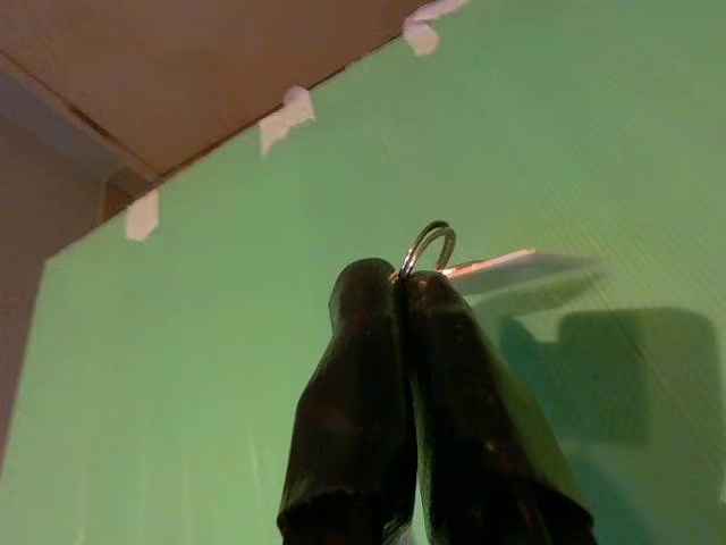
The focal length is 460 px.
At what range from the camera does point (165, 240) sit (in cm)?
33.6

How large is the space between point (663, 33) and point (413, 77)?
0.137 meters

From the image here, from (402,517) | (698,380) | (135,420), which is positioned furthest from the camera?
(135,420)

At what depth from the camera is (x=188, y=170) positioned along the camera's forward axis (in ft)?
1.199

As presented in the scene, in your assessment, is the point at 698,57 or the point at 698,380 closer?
the point at 698,380

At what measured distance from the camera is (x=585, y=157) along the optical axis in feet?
0.713

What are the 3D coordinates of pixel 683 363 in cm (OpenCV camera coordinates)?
(11.1, 3.3, 16.0)

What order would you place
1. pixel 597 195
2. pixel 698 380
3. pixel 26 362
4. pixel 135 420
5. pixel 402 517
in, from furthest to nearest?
pixel 26 362, pixel 135 420, pixel 597 195, pixel 698 380, pixel 402 517

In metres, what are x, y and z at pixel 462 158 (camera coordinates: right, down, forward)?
(0.053, -0.060, 0.250)

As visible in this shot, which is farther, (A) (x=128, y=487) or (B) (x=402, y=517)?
(A) (x=128, y=487)

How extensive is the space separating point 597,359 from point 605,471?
0.128ft

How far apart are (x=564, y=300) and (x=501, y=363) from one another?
0.136 meters

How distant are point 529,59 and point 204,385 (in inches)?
10.21

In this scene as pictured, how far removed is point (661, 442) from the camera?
0.497 feet

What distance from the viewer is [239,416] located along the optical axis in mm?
232

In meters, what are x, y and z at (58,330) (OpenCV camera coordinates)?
(-0.228, 0.046, 0.342)

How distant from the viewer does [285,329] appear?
0.807ft

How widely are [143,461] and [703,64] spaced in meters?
0.341

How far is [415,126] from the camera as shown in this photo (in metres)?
0.277

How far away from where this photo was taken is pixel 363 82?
0.323m

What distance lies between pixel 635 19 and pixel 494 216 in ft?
0.445

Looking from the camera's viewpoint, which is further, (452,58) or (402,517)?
(452,58)

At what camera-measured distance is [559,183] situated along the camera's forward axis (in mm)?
216
